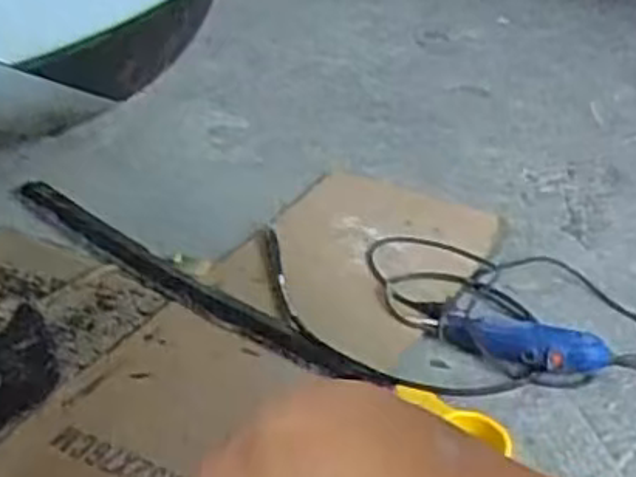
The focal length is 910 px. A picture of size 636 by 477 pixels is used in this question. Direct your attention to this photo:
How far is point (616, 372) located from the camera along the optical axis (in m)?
1.050

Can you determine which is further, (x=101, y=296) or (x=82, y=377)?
(x=101, y=296)

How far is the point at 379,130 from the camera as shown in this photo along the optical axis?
166.3 cm

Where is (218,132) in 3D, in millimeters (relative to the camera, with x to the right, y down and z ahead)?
(-177, -190, 1636)

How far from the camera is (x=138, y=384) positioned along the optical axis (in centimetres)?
106.8

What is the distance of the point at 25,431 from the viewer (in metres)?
0.993

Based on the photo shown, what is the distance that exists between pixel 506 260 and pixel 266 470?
934 mm

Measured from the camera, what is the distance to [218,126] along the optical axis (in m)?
1.645

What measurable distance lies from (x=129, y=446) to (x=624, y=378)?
568mm

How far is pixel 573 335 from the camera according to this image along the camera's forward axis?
3.430ft

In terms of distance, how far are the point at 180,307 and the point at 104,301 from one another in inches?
4.32

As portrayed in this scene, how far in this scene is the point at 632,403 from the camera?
102.5cm

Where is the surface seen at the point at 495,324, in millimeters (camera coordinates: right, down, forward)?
(218, 105, 1106)

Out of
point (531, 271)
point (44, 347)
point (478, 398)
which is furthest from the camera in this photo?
point (531, 271)

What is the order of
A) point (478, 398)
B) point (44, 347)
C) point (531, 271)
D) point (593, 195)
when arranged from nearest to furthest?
point (478, 398) → point (44, 347) → point (531, 271) → point (593, 195)

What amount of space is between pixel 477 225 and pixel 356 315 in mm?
301

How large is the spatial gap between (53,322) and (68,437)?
0.210 m

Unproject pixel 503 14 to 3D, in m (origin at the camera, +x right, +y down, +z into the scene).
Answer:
(0.413, -0.497, 2.004)

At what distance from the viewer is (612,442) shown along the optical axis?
0.978 meters

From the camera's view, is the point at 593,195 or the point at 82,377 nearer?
the point at 82,377

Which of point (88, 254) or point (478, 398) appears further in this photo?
point (88, 254)

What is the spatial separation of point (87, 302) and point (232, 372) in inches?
9.96

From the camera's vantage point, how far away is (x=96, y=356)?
3.650 ft
